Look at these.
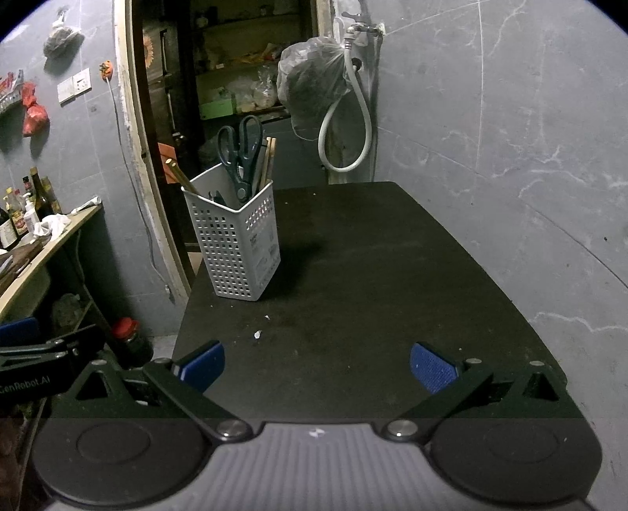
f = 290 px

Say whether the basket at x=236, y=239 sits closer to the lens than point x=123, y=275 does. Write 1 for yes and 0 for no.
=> 1
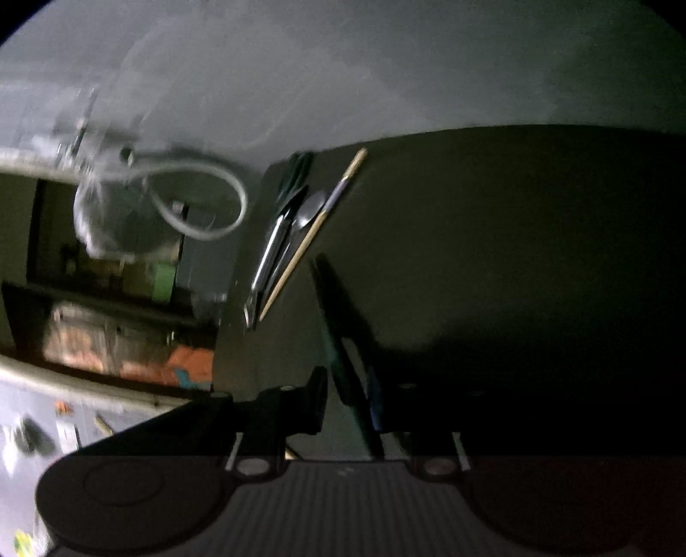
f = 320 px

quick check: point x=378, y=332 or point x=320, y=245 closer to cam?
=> point x=378, y=332
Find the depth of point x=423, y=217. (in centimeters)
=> 16.7 cm
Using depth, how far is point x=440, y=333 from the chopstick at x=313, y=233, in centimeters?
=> 18.3 cm
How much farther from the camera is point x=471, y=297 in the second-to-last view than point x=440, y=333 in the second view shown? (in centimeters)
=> 24.7 cm
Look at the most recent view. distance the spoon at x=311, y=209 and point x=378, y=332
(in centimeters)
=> 16.8 cm
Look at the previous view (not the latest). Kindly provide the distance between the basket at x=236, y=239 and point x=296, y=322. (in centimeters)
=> 13.1 cm
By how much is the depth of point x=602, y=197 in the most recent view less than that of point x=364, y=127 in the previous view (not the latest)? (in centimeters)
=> 78.4 cm
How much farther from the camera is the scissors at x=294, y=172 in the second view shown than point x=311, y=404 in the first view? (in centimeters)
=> 9.9 cm
